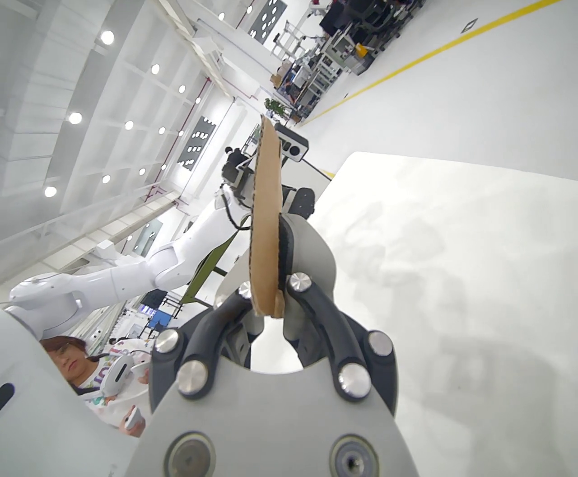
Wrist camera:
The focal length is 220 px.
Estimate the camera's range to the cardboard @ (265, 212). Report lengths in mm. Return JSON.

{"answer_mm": 94}

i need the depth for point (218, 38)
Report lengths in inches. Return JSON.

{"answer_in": 160.5}

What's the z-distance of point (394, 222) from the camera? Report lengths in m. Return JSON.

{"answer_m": 0.346}

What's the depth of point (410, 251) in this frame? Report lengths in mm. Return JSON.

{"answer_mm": 292}

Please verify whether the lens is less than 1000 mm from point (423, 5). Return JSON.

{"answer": false}

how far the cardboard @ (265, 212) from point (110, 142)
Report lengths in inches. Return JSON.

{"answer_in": 242.9}

